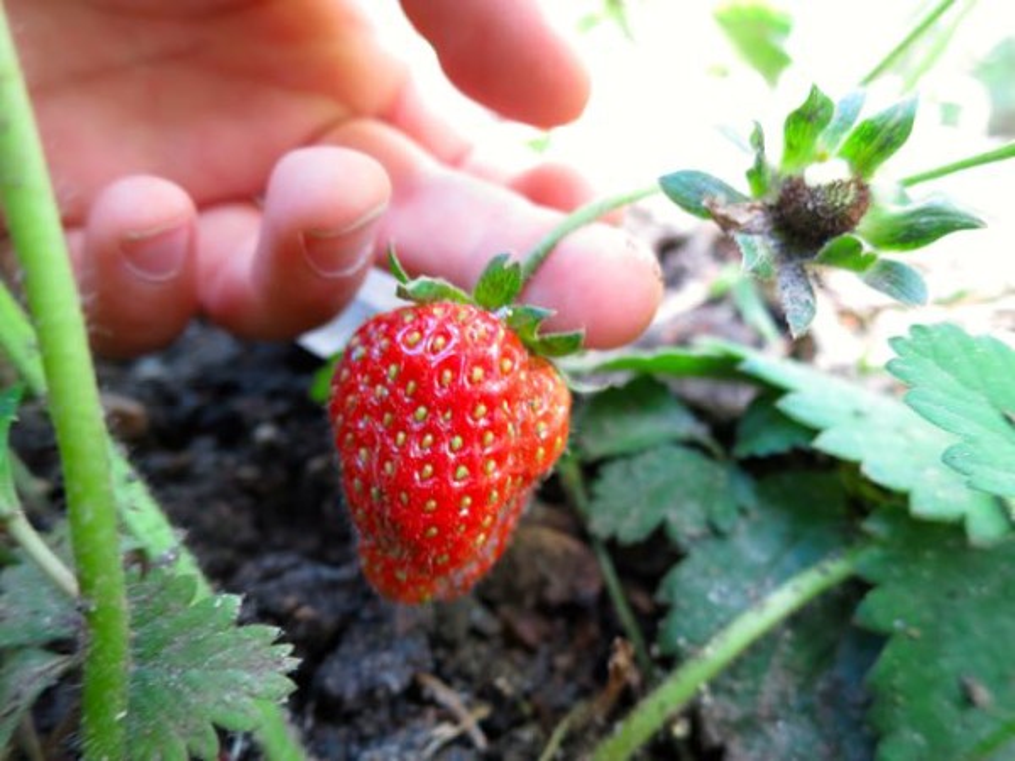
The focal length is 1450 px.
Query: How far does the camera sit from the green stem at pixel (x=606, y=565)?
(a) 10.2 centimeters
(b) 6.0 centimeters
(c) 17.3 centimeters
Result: c
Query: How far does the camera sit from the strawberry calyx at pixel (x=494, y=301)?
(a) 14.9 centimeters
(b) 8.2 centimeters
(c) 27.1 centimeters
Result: a
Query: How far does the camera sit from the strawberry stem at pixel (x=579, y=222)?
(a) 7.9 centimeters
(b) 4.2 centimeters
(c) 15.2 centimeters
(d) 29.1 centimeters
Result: c
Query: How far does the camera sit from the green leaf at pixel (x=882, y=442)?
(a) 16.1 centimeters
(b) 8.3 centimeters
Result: a
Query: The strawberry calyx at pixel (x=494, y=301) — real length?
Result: 2.1 centimeters
